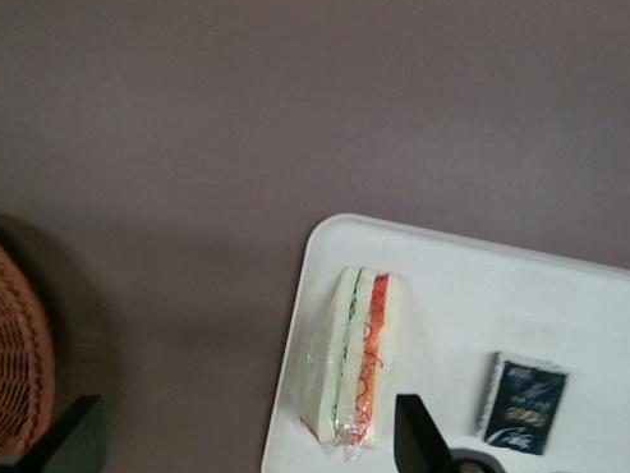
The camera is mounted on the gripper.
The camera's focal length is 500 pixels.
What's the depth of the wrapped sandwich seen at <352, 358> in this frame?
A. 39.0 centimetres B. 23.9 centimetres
A
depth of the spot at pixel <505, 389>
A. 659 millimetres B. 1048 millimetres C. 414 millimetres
C
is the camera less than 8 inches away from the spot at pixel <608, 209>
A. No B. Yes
A
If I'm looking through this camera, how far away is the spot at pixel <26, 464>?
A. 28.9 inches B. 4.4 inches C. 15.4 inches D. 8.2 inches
B
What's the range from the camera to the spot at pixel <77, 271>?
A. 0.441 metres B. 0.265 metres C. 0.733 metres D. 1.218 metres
A
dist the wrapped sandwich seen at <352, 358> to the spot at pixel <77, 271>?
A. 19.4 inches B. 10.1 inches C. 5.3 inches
B
